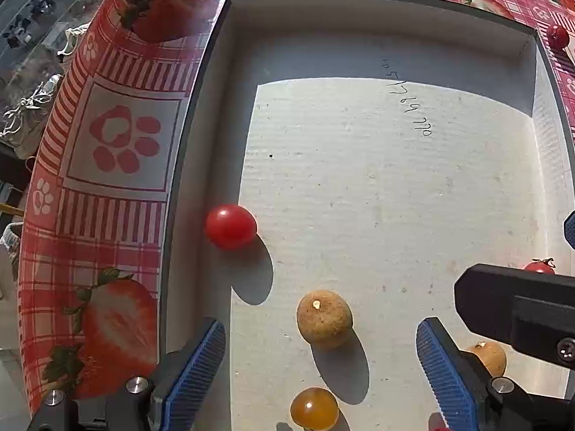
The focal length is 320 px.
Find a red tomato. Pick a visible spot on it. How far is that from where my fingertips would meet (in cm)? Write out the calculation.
Where the fingertips would meet: at (320, 319), depth ~ 13.1 cm
Red tomato: at (230, 226), depth ~ 14.2 cm
Ahead = object depth - fingertip depth = 14.2 - 13.1 = 1.1 cm
Right of the fingertips ~ -4.1 cm
Down from the fingertips ~ -4.0 cm
Straight-line distance = sqrt(ahead**2 + right**2 + down**2) = sqrt(1.1**2 + (-4.1)**2 + (-4.0)**2) = 5.8 cm
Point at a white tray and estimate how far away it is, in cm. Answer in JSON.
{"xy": [372, 199], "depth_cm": 15.9}
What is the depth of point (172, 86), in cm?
17.2
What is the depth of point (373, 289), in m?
0.15
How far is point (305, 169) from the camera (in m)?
0.16
